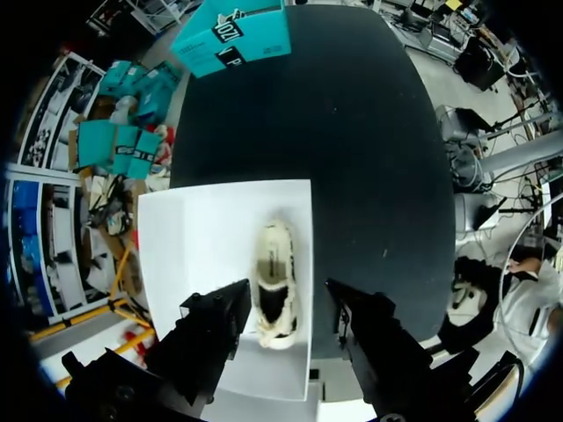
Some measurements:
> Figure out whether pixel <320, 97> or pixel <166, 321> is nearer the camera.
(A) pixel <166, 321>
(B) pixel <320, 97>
(A)
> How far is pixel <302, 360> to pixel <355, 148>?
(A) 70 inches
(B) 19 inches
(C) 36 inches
(B)
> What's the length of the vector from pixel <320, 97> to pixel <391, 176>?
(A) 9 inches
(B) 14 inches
(A)
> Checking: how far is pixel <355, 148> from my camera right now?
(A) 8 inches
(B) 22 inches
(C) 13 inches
(C)
